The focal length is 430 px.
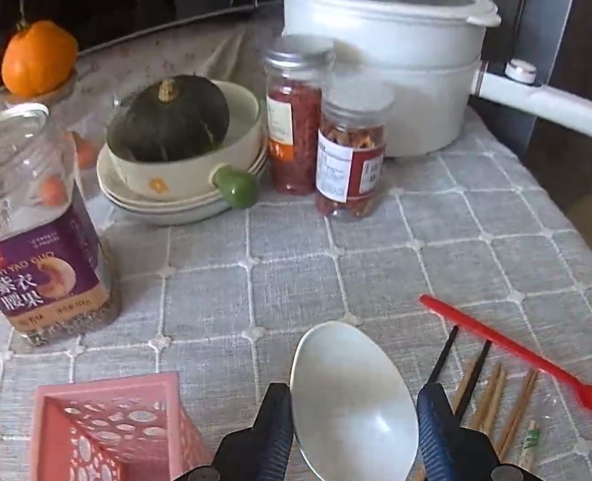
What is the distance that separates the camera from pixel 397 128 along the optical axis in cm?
42.2

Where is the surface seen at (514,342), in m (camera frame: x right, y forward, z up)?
(0.164, 0.287, -0.076)

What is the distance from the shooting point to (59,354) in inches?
11.70

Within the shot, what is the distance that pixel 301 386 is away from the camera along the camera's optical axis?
141mm

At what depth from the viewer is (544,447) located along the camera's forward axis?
9.09 inches

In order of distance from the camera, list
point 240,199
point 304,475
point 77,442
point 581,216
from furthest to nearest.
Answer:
point 581,216, point 240,199, point 304,475, point 77,442

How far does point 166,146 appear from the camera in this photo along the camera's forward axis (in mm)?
355

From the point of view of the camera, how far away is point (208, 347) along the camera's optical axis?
305 mm

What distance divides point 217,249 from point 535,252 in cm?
29.7

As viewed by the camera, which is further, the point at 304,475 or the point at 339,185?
the point at 339,185

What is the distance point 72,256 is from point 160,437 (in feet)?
0.442

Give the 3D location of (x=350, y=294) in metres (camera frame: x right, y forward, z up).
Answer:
(0.043, 0.338, -0.043)

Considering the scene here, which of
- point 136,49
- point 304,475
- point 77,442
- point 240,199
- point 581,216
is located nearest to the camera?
point 77,442

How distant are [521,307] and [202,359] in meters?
0.260

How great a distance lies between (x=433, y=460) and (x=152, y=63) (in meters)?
0.608

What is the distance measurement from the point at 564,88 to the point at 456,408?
0.530m

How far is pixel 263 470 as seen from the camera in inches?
3.31

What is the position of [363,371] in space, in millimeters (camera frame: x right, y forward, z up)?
(23, 142, -45)

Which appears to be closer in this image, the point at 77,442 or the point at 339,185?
the point at 77,442

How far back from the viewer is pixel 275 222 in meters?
0.398

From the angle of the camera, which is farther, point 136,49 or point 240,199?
point 136,49

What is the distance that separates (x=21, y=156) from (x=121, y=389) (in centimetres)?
15.3

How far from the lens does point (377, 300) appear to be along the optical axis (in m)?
0.333
